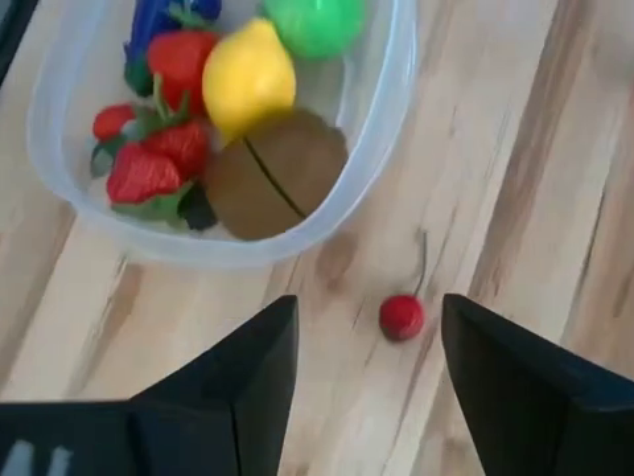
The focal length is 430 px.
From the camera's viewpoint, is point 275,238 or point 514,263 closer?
point 275,238

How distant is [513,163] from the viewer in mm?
205

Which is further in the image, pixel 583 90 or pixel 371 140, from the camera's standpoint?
pixel 583 90

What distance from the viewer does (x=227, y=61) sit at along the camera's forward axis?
0.628ft

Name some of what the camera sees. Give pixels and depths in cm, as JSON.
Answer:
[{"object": "small red berry", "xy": [403, 317], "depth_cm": 18.5}, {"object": "lemon", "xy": [247, 77], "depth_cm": 19.1}, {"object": "kiwi", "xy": [268, 172], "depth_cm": 17.4}]

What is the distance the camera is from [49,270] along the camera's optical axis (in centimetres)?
25.0

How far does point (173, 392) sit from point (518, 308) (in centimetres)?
17.3

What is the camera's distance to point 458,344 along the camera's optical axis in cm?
9.2

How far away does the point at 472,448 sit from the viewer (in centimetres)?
18.6

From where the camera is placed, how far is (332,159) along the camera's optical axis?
0.570 feet

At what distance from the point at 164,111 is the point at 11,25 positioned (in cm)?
16.7

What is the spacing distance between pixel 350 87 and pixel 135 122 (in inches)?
4.34

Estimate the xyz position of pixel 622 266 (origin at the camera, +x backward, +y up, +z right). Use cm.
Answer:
(-18.6, -1.3, 13.7)

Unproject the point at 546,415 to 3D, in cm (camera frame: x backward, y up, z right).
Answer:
(-6.1, -2.6, 3.4)

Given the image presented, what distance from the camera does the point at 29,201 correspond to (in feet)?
0.858

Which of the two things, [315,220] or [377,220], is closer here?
[315,220]

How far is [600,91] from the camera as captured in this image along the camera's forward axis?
0.662 ft

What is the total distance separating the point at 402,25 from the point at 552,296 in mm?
138
